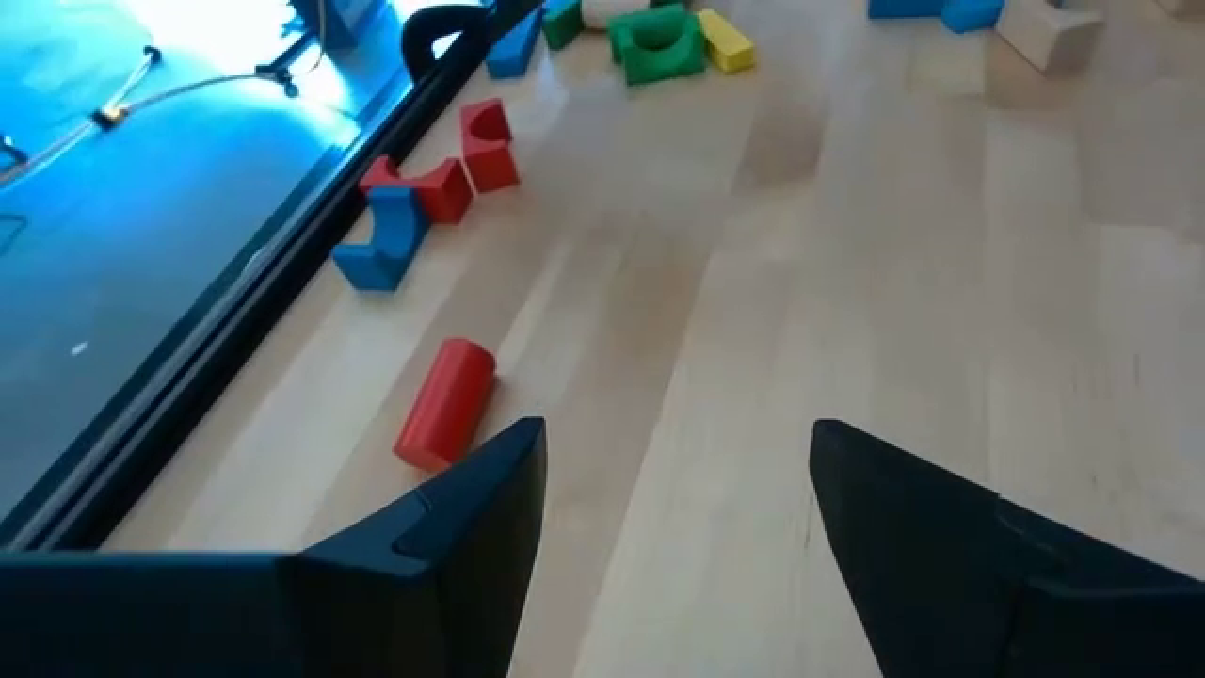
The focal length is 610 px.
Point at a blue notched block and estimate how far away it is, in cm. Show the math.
Pixel: (373, 262)
Edges: (354, 284), (412, 192)
Size in pixels = sqrt((412 - 354)^2 + (284 - 192)^2) = 109 px
Real size ≈ 6.5 cm
Depth = focal length * real size / size in pixels = 610 * 6.5 / 109 = 36.4 cm
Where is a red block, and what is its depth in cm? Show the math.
Pixel: (482, 115)
Edges: (464, 150), (509, 141)
Size in pixels = sqrt((509 - 464)^2 + (150 - 141)^2) = 46 px
Real size ≈ 2.9 cm
Depth = focal length * real size / size in pixels = 610 * 2.9 / 46 = 38.5 cm
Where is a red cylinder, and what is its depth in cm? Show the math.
Pixel: (454, 394)
Edges: (421, 468), (477, 345)
Size in pixels = sqrt((477 - 421)^2 + (468 - 345)^2) = 135 px
Real size ≈ 6.3 cm
Depth = focal length * real size / size in pixels = 610 * 6.3 / 135 = 28.5 cm
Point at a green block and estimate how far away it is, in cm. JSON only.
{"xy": [562, 29], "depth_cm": 50.1}
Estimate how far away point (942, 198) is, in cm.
34.0
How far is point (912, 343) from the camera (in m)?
0.287
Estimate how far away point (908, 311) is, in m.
0.299
